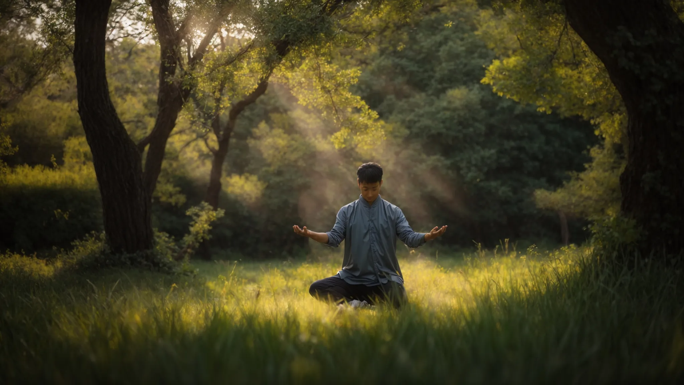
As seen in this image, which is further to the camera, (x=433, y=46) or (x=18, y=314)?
(x=433, y=46)

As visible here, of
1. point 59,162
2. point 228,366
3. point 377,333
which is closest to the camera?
point 228,366

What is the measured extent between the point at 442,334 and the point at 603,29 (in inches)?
161

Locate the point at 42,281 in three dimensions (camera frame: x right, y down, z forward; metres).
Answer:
(-4.16, 1.24, 6.50)

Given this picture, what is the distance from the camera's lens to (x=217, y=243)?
2394 centimetres

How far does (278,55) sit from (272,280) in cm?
412

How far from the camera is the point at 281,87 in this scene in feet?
75.8

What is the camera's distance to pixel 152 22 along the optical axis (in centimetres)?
988

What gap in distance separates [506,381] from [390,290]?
2.40m

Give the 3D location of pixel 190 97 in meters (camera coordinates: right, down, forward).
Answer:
(-3.21, -2.00, 9.91)

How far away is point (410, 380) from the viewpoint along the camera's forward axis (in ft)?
7.49

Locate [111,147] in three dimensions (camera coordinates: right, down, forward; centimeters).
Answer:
(-415, -82, 845)

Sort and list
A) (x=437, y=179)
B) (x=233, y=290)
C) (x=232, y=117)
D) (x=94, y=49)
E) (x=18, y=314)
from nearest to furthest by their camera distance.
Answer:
(x=18, y=314)
(x=233, y=290)
(x=94, y=49)
(x=232, y=117)
(x=437, y=179)

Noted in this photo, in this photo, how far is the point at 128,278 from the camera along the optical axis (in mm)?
6738

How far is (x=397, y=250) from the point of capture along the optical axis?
22.0 metres

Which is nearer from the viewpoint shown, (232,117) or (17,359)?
(17,359)

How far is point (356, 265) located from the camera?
17.0 feet

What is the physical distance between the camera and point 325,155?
2139 cm

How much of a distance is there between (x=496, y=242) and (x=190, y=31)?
19.4 metres

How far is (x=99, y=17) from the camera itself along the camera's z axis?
7867 millimetres

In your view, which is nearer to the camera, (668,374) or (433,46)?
(668,374)

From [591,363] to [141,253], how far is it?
8.35 m

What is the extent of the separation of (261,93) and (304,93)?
171 cm
